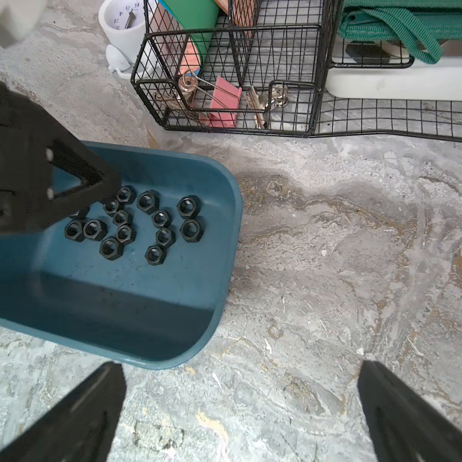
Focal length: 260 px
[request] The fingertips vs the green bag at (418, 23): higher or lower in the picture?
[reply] lower
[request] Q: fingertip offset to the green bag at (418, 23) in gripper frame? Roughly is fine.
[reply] right: 126 mm / up: 129 mm / forward: 170 mm
